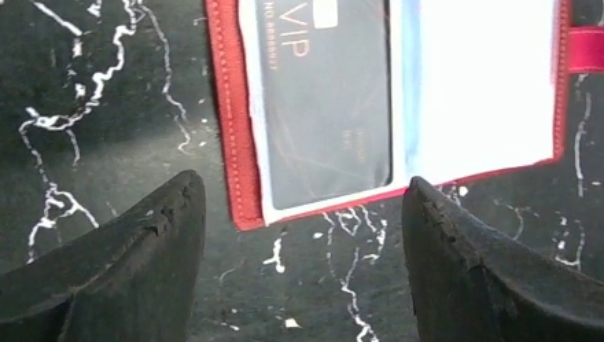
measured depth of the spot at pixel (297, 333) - 11 inches.
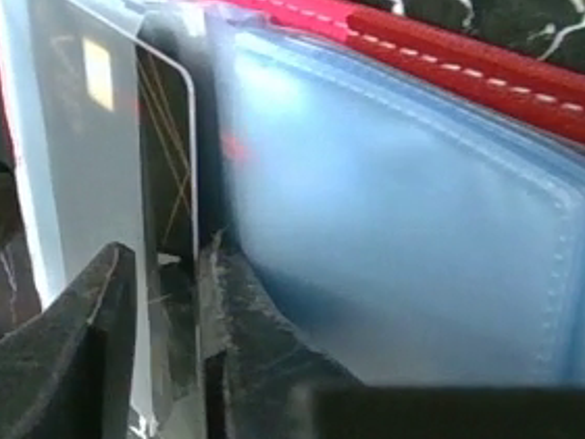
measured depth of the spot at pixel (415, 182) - 4 inches.
